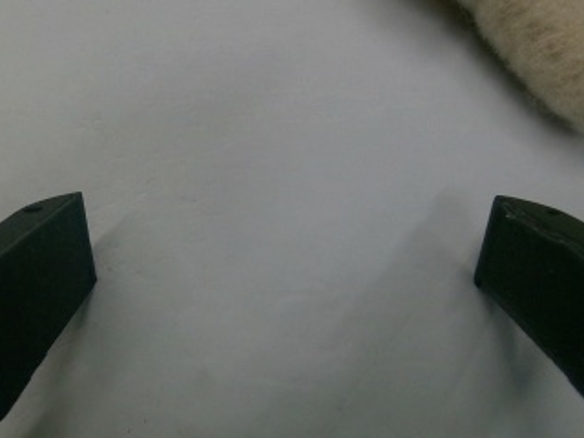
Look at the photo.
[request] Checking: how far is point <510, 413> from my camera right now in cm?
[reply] 9.0
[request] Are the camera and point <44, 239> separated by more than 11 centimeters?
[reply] no
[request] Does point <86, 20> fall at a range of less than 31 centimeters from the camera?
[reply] yes
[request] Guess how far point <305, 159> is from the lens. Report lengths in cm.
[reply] 11.3
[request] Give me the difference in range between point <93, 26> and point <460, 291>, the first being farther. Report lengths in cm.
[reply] 2.5
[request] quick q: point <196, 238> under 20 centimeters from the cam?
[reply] yes
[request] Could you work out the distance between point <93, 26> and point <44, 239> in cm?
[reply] 9.2
